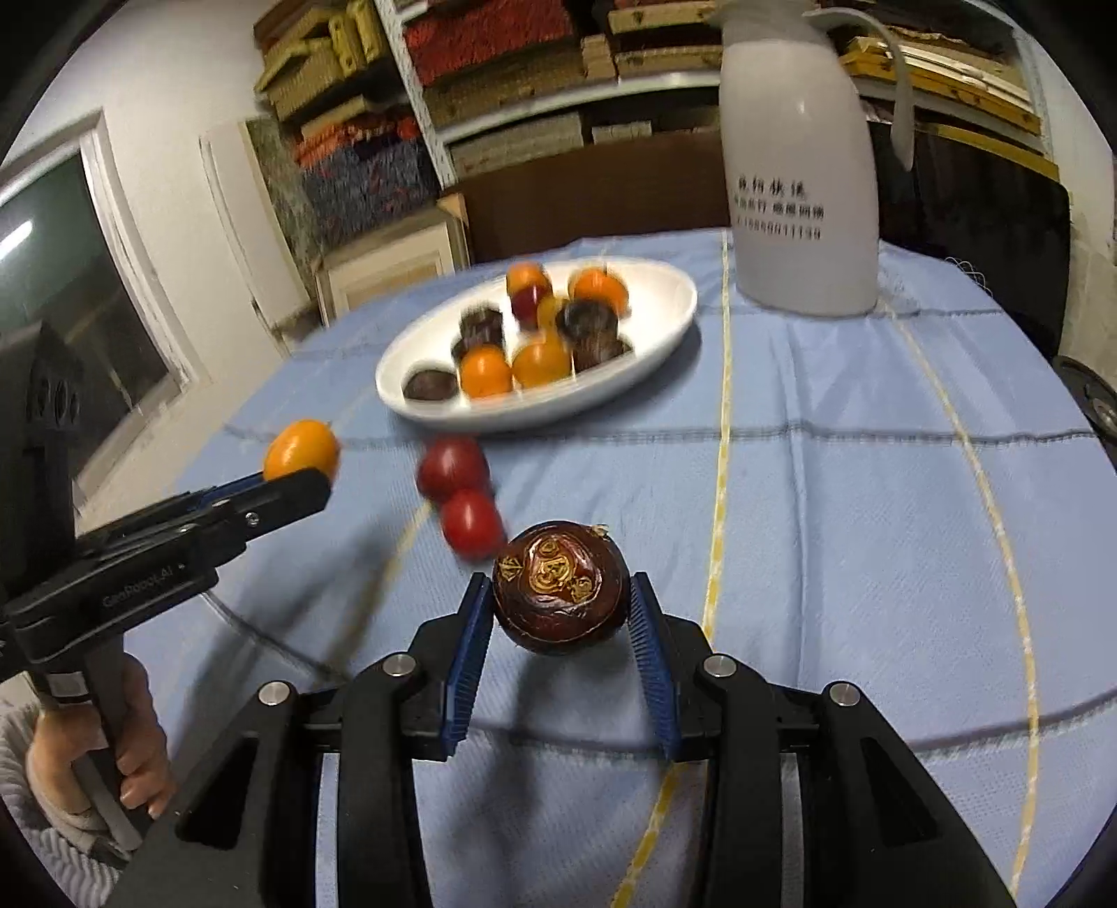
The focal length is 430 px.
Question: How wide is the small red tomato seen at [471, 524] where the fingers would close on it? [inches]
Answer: 1.0in

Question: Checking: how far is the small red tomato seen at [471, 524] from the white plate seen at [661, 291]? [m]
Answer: 0.256m

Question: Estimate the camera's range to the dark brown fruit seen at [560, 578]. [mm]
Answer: 114mm

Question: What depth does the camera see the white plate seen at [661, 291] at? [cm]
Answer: 32.7cm

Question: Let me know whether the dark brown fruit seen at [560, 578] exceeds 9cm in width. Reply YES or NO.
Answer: NO

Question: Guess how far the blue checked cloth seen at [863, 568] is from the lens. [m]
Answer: 0.144m

